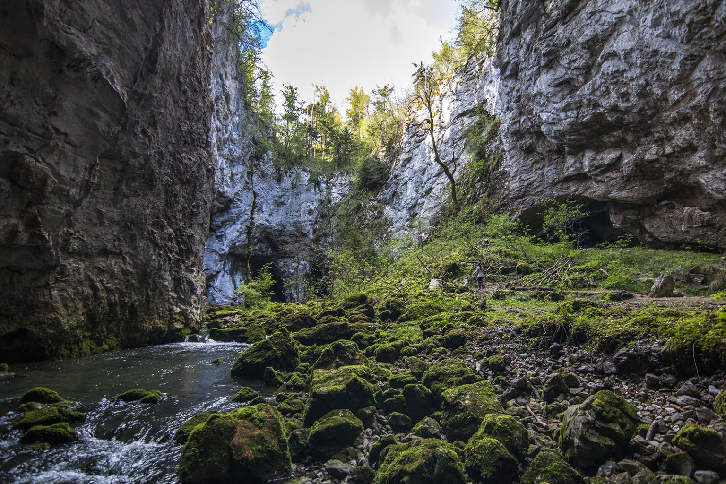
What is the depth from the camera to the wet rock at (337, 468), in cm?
360.5
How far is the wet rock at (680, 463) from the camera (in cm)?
281.8
